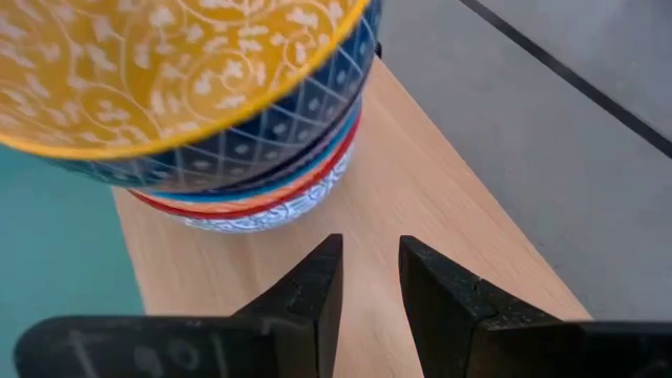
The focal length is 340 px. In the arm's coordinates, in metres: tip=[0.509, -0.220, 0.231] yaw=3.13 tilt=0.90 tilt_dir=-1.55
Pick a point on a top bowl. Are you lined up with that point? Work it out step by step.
Top bowl: at (158, 63)
Spot straight below the gripper: (367, 286)
Error right in the picture ≈ -0.089 m
Error up in the picture ≈ 0.081 m
Picture right, in the arm's axes = (cos(yaw), sin(yaw)) = (cos(3.13), sin(3.13)) = (-1.000, 0.012)
Picture up, in the arm's axes = (-sin(yaw), cos(yaw)) = (-0.012, -1.000)
Move = error right × picture right + error up × picture up = -0.089 × (-1.000, 0.012) + 0.081 × (-0.012, -1.000) = (0.088, -0.082) m
Goal = tip + move = (0.509, -0.220) + (0.088, -0.082) = (0.597, -0.302) m
Distance to move = √(0.088² + (-0.082)²) = 0.120 m
Lined up (within 0.02 m)? 0.120 ≥ 0.02, so no
